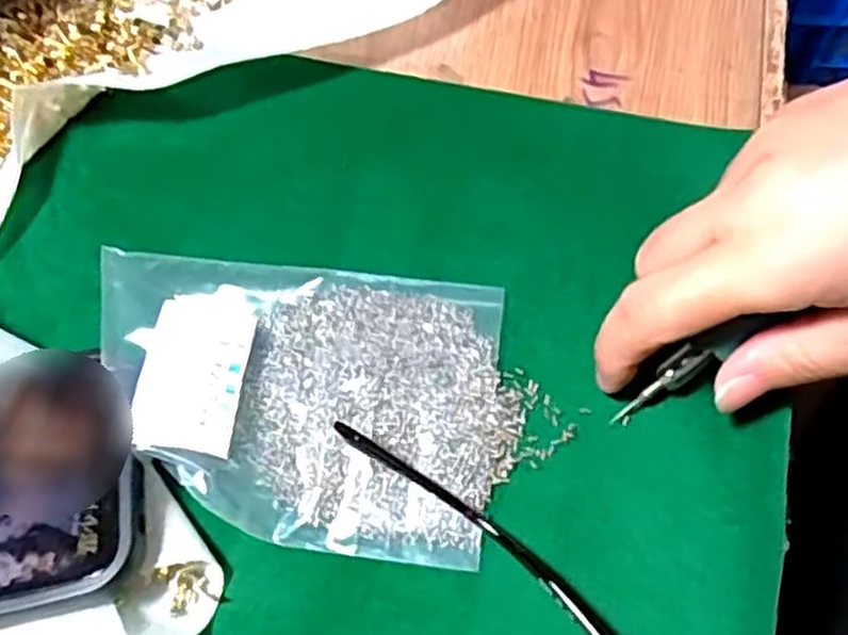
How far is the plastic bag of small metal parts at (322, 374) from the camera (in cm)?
26.0
